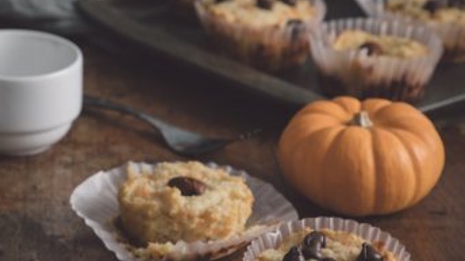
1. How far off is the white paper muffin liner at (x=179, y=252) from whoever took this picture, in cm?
about 94.6 centimetres
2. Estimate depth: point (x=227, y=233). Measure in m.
about 0.962 metres
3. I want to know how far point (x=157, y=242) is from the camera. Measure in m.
about 0.968 metres
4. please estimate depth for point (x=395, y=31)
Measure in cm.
about 118.7 centimetres
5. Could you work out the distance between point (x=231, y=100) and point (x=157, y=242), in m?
about 0.234 metres
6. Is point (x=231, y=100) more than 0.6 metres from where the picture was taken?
yep
